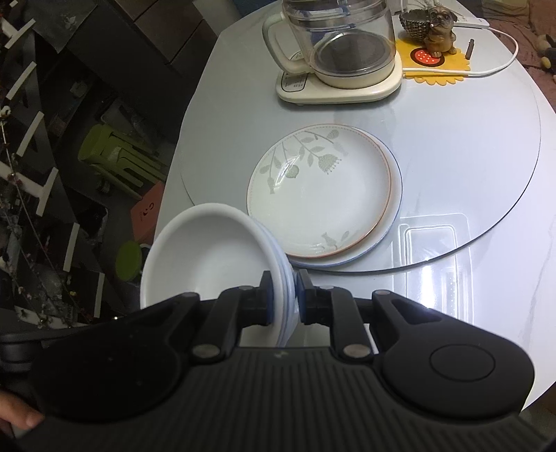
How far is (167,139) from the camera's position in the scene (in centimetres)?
187.6

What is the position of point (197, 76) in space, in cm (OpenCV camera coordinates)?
(-51.8, -83.7, 137.6)

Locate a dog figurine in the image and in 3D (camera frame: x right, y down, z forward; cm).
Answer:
[438,31], at (29.1, -33.6, 32.3)

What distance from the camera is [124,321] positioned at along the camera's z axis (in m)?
0.062

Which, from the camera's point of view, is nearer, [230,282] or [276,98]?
[230,282]

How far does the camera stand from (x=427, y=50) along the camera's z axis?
389 millimetres

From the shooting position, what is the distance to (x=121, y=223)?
1722 mm

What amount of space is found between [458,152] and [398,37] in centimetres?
32.9

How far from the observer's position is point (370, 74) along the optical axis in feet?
1.124

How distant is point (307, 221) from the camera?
0.328 metres

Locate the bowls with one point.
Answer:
[205,250]

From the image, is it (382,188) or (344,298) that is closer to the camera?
(344,298)

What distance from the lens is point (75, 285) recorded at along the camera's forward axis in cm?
109.7

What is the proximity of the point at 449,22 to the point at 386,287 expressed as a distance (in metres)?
0.467

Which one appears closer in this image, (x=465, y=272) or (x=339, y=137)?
(x=465, y=272)

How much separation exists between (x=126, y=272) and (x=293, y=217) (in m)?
1.420

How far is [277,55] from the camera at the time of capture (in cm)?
36.8

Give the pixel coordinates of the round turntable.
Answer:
(487, 146)

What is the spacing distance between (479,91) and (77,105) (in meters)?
2.466

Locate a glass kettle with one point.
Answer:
[341,41]

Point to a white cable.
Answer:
(501,66)

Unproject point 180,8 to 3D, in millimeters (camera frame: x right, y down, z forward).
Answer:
(-622, -1260, 1127)
